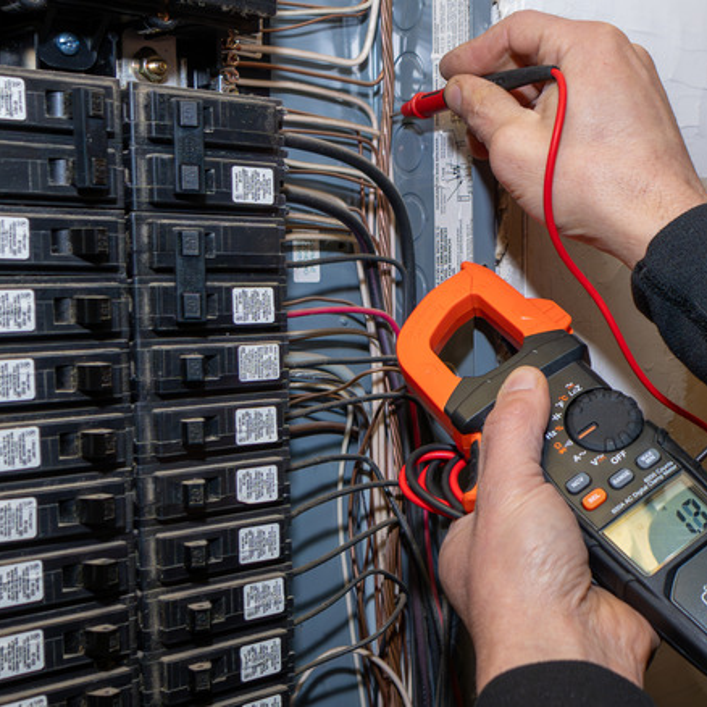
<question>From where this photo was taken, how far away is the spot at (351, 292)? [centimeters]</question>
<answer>58.2</answer>
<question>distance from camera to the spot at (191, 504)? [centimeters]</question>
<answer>46.0</answer>
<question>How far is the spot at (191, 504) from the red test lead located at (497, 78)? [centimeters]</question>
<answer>25.4</answer>
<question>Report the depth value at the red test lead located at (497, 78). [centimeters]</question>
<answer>52.0</answer>
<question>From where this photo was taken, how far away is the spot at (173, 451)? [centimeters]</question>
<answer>45.8</answer>
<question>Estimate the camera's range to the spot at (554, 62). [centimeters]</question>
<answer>51.6</answer>
